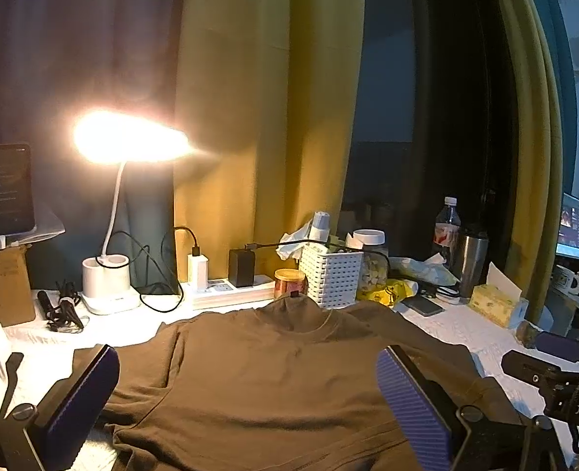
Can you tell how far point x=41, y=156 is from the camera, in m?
0.361
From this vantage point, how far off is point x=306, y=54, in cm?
49.6
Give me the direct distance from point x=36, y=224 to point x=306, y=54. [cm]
54.5
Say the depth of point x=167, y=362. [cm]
32.5
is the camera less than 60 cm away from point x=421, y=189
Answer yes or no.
no
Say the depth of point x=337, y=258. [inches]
20.6
